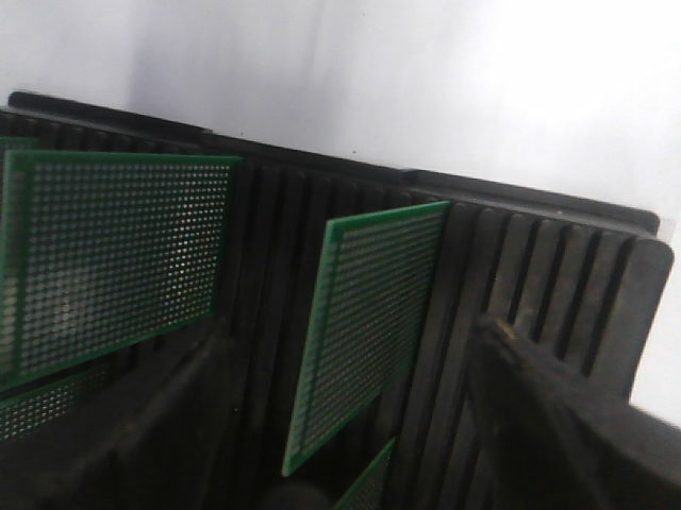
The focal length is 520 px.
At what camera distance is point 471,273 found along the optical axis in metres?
0.175

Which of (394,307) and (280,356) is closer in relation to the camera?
(394,307)

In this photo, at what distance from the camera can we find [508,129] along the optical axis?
202 millimetres

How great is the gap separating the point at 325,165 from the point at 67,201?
9.4cm

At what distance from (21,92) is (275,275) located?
0.478 feet

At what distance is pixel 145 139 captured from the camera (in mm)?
191

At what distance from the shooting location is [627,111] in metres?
0.195

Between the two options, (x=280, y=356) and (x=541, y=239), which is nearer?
(x=541, y=239)

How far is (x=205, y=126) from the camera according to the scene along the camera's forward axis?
0.221 m

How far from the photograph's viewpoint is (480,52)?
202 millimetres

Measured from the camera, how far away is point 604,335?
170 mm

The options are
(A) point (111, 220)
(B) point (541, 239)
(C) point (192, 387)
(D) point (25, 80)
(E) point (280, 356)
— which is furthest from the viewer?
(D) point (25, 80)

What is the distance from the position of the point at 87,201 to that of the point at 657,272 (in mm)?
168

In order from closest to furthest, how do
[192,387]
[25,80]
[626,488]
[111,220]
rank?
[626,488] → [192,387] → [111,220] → [25,80]

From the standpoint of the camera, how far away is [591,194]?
19.9 cm

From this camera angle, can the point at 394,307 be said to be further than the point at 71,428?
Yes

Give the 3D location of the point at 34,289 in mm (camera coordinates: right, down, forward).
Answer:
(-76, 14, 131)

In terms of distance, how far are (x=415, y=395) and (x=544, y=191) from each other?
91mm

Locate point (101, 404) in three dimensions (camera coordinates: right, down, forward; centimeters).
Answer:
(-3.7, 2.6, 8.0)

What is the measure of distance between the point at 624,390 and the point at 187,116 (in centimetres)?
19.4

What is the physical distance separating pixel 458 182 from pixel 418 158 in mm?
18

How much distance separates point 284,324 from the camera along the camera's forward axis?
7.47 inches

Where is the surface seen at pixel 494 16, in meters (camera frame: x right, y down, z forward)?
(0.058, -0.082, 0.200)
